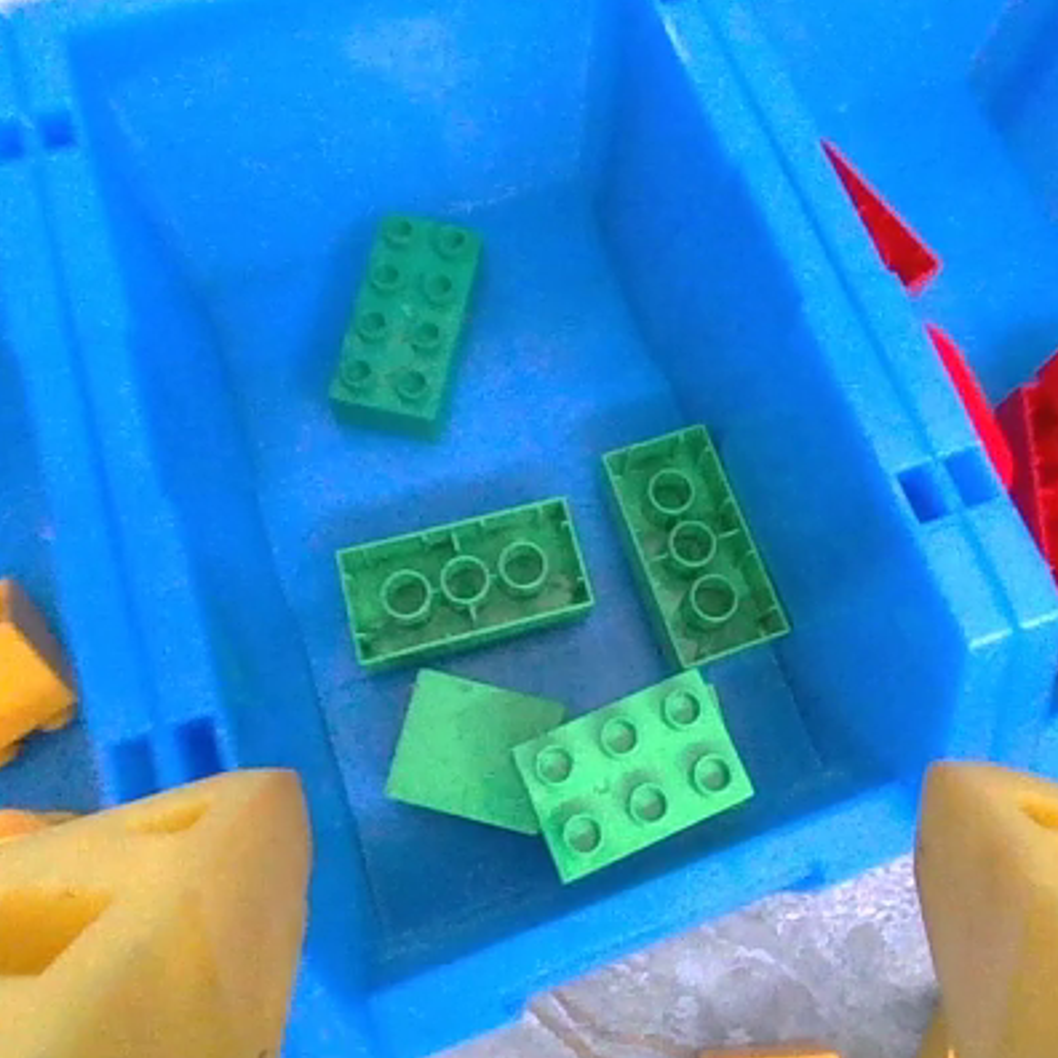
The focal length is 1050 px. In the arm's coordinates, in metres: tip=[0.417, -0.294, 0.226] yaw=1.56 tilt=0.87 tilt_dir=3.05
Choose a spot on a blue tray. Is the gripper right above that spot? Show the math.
Blue tray: pixel (1005, 626)
Spot straight below the gripper: (538, 869)
Error right in the picture ~ 0.085 m
Error up in the picture ~ 0.041 m
Picture right, in the arm's axes = (cos(yaw), sin(yaw)) = (cos(1.56), sin(1.56)) = (0.011, 1.000)
Picture up, in the arm's axes = (-sin(yaw), cos(yaw)) = (-1.000, 0.011)
Move = error right * picture right + error up * picture up = 0.085 * (0.011, 1.000) + 0.041 * (-1.000, 0.011) = (-0.040, 0.085) m
Target = tip + move = (0.417, -0.294) + (-0.040, 0.085) = (0.377, -0.209) m
Length of the move = sqrt((-0.040)**2 + 0.085**2) = 0.094 m
Lined up (within 0.02 m)? 0.094 >= 0.02, so no
